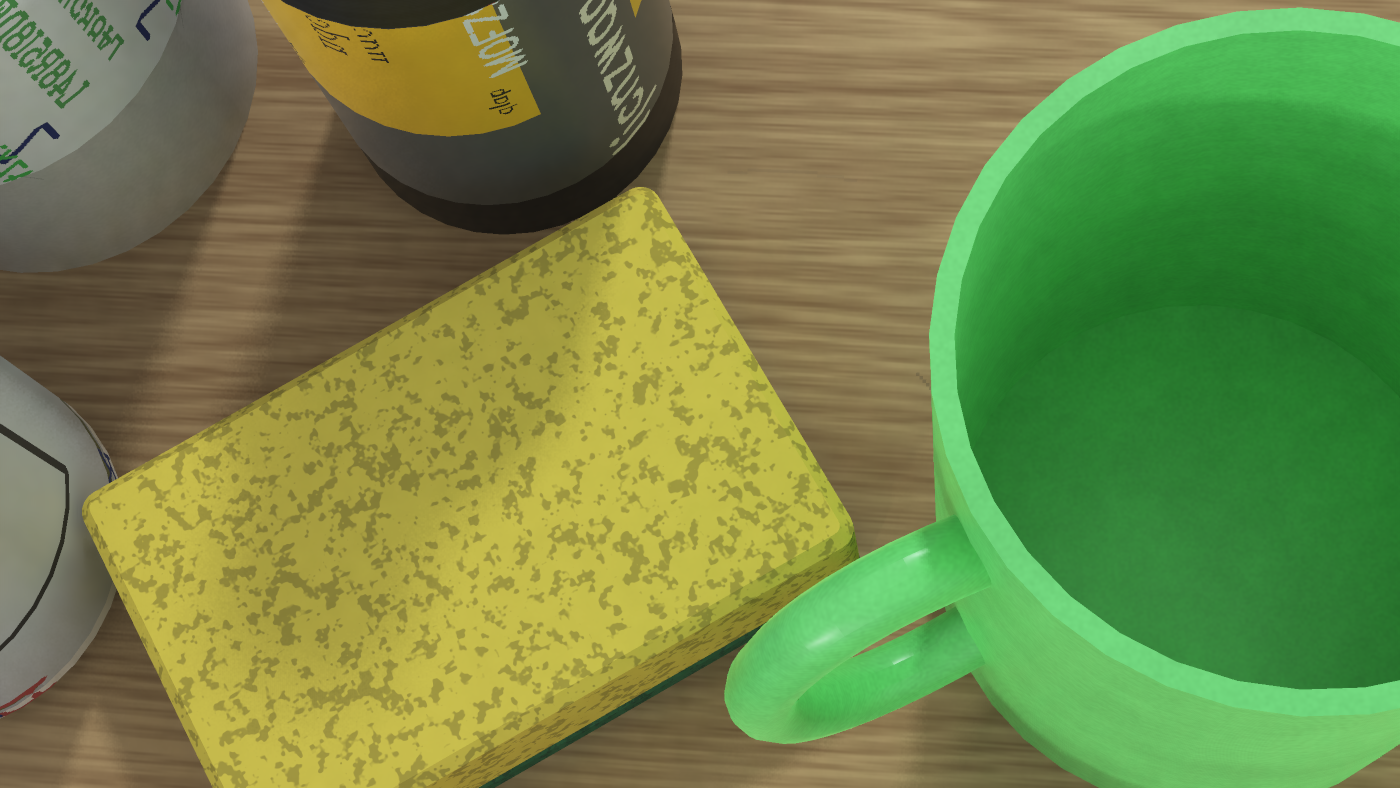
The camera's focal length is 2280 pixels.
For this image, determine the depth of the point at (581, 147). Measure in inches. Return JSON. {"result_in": 14.7}
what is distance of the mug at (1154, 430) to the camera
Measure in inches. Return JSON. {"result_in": 14.7}
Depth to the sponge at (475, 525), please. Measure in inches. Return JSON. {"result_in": 13.9}
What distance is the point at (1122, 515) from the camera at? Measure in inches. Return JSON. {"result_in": 14.6}
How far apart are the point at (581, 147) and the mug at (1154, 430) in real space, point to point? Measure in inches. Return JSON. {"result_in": 4.1}
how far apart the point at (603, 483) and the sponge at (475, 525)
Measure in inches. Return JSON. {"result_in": 0.8}
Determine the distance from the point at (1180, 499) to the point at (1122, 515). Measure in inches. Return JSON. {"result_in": 0.4}
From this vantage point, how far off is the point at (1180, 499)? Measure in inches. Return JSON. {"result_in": 14.6}
